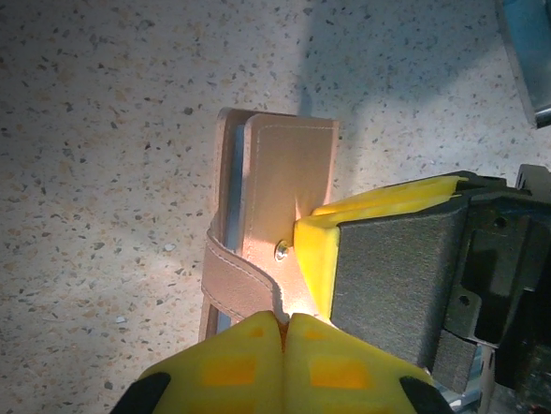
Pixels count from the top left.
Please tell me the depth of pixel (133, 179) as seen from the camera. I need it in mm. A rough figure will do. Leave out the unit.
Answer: 157
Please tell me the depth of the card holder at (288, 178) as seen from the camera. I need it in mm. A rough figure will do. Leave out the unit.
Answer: 145
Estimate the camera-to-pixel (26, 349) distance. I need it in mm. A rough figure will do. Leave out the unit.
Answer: 161
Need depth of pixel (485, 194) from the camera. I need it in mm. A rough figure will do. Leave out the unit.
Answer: 102
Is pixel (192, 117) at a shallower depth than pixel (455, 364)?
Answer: no
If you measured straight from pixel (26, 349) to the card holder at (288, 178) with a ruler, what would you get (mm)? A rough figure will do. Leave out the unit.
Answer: 138
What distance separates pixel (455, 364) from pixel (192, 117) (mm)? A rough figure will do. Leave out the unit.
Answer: 135
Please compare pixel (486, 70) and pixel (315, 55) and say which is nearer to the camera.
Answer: pixel (315, 55)
